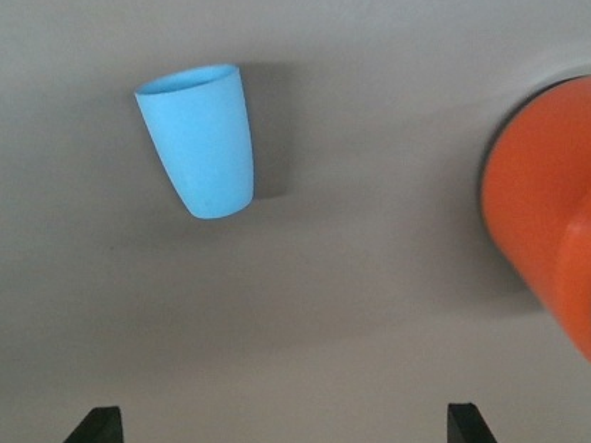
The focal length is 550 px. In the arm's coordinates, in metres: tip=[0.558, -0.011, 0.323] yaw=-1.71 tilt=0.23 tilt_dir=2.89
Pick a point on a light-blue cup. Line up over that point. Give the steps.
Light-blue cup: pixel (194, 110)
Spot straight below the gripper: (315, 153)
Offset right in the image ≈ -0.083 m
Offset up in the image ≈ 0.048 m
Image right, in the arm's axes = (cos(yaw), sin(yaw)) = (cos(-1.71), sin(-1.71)) = (-0.139, -0.990)
Image up, in the arm's axes = (-sin(yaw), cos(yaw)) = (0.990, -0.139)
Move = offset right × image right + offset up × image up = -0.083 × (-0.139, -0.990) + 0.048 × (0.990, -0.139) = (0.059, 0.075) m
Goal = tip + move = (0.558, -0.011) + (0.059, 0.075) = (0.617, 0.064) m
Length of the move = √(0.059² + 0.075²) = 0.095 m
Already lined up (within 0.02 m)? 0.095 ≥ 0.02, so no
